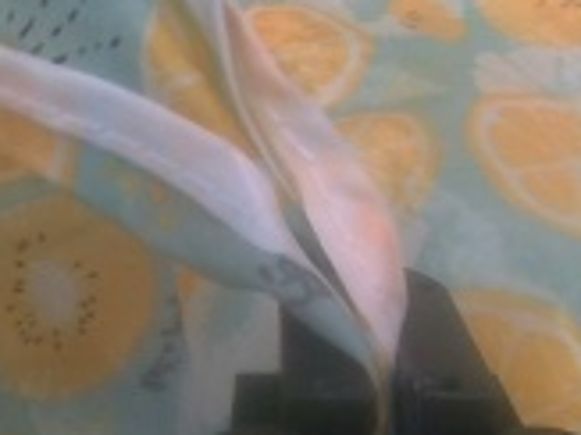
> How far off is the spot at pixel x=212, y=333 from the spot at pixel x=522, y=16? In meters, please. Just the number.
0.114
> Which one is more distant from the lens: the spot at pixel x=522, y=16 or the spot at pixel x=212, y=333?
spot at pixel x=522, y=16
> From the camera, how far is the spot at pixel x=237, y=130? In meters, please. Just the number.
0.129
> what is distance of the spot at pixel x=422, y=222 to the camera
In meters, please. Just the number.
0.175
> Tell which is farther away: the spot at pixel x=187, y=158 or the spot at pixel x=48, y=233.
spot at pixel x=48, y=233
